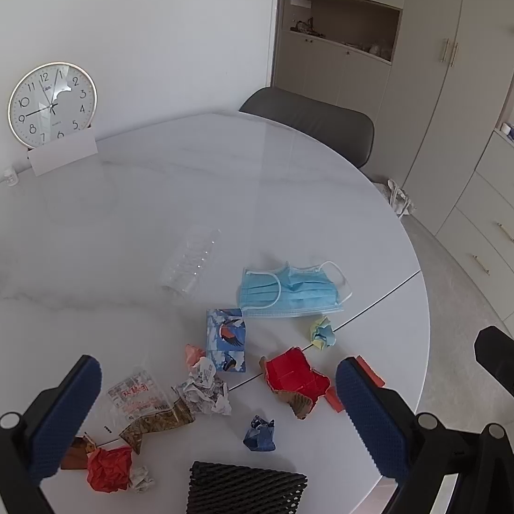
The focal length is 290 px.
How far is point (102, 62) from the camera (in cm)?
53.7
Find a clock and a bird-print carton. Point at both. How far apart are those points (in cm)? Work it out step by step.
Clock: pixel (52, 104), depth ≈ 53.9 cm
Bird-print carton: pixel (226, 328), depth ≈ 34.6 cm
Gap across the image ≈ 66.9 cm
Depth gap = 53.9 - 34.6 = 19.3 cm
Distance = √(gap across the image² + depth gap²) = √(66.9² + 19.3²) = 69.6 cm
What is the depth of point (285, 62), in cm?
194.9
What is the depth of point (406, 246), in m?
0.494
